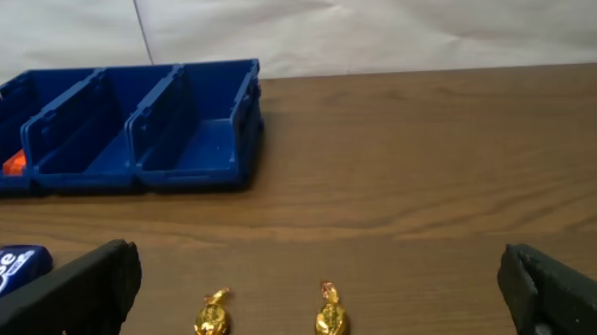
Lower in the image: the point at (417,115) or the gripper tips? The gripper tips
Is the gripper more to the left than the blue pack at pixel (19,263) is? No
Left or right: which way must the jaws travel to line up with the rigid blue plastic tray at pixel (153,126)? Left
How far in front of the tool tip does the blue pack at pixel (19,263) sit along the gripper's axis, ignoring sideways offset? About 126 mm
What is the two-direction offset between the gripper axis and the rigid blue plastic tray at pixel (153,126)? 175 mm left / 110 mm down
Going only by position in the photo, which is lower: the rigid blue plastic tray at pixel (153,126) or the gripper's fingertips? The gripper's fingertips
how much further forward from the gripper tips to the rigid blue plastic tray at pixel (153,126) About 263 mm
